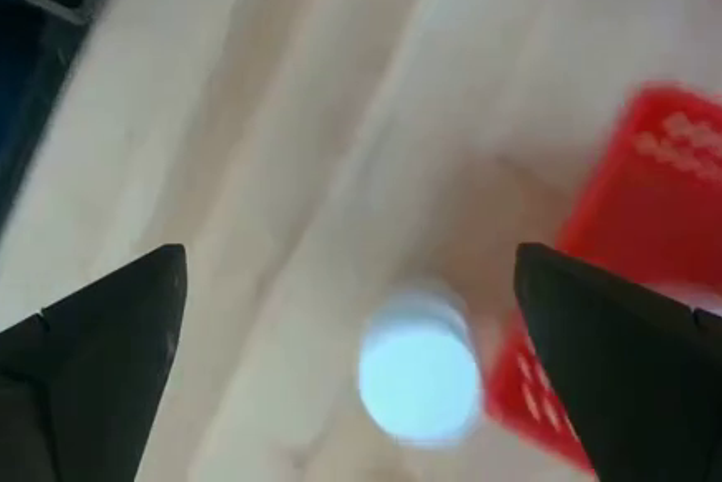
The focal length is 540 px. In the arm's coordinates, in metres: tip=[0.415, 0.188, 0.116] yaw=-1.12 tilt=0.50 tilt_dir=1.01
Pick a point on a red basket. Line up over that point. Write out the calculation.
Red basket: pixel (711, 207)
Spot straight below the gripper: (419, 244)
Error right in the image: about 0.108 m
Error up in the image: about 0.016 m
Image right, in the arm's axes = (cos(yaw), sin(yaw)) = (cos(-1.12), sin(-1.12)) = (0.436, -0.900)
Image up, in the arm's axes = (-sin(yaw), cos(yaw)) = (0.900, 0.436)
Move = error right * image right + error up * image up = 0.108 * (0.436, -0.900) + 0.016 * (0.900, 0.436) = (0.061, -0.090) m
Target = tip + move = (0.415, 0.188) + (0.061, -0.090) = (0.476, 0.098) m
Distance to move = sqrt(0.061^2 + (-0.090)^2) = 0.109 m
Lined up before the move (within 0.02 m)? 0.109 >= 0.02, so no
